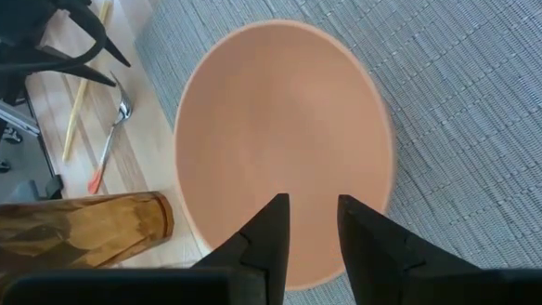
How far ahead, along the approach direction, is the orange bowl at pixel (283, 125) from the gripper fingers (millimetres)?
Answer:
Approx. 130mm.
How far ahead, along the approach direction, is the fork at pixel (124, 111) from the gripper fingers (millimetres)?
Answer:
Approx. 299mm.
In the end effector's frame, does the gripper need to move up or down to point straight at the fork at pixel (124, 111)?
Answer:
Down.
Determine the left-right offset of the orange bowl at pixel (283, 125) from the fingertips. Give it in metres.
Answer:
Left by 0.013m.
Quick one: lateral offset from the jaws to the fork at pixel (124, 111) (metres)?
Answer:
Left by 0.226m.
